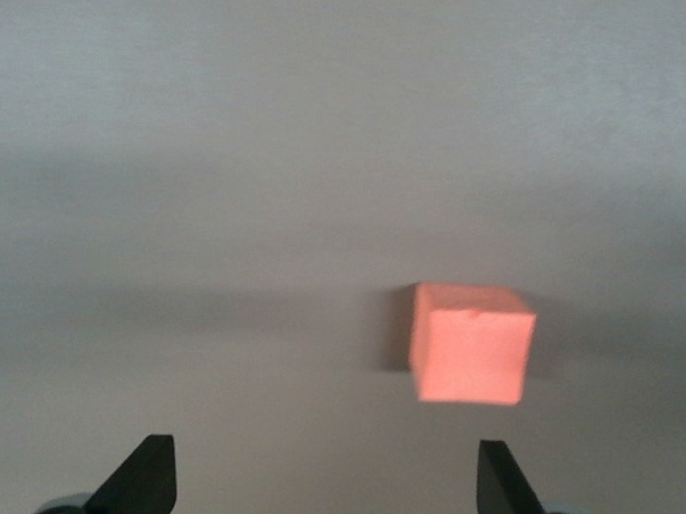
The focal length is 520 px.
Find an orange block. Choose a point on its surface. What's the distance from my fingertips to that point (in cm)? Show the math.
Where the fingertips would meet: at (327, 468), depth ≈ 16.4 cm
Orange block: at (471, 331), depth ≈ 30.7 cm
Ahead = object depth - fingertip depth = 30.7 - 16.4 = 14.3 cm
Right of the fingertips ≈ 7.7 cm
Down from the fingertips ≈ -2.8 cm
Distance = √(ahead² + right² + down²) = √(14.3² + 7.7² + (-2.8)²) = 16.5 cm
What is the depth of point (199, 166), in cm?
33.6
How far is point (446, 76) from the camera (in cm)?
32.0
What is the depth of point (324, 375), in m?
0.376
